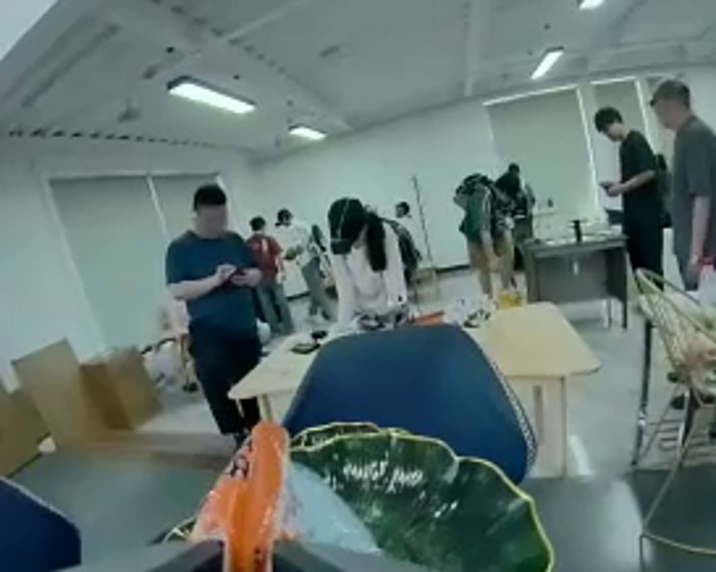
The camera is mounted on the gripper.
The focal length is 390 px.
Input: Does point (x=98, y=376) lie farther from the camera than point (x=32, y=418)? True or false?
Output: True.
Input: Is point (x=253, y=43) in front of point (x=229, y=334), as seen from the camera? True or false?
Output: False.
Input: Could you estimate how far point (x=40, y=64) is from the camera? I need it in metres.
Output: 2.01 metres.
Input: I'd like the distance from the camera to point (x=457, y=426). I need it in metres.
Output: 0.65 metres.
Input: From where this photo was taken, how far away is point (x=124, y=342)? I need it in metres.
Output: 3.71 metres.
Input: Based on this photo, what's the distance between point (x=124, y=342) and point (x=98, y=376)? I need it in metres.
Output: 0.78 metres.
